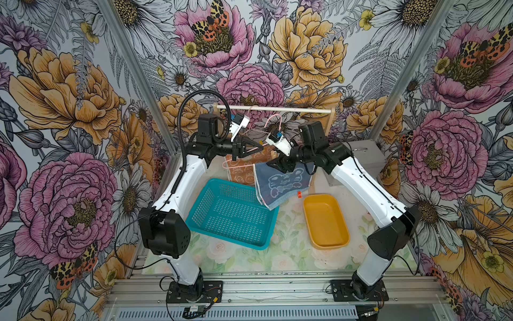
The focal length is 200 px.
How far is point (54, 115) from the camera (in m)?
0.552
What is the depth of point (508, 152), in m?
0.558
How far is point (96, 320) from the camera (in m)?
0.691
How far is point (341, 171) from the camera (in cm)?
52.2
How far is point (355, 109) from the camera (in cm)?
107.6
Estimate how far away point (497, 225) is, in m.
0.587
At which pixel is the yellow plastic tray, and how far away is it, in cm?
(326, 224), 92.3 cm
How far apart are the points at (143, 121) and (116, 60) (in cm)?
26.9
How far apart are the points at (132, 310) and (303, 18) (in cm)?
124.0
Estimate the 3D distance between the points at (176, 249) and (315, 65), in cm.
89.1
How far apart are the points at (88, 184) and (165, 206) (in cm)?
39.2
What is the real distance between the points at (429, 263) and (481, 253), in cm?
22.8
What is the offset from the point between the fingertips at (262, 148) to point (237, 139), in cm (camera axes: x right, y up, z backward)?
-8.1, 2.6, 3.5
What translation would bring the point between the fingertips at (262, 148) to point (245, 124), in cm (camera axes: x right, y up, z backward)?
-5.3, 7.2, 4.9
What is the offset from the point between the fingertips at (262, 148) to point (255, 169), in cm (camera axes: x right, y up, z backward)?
-2.7, -7.2, -7.6
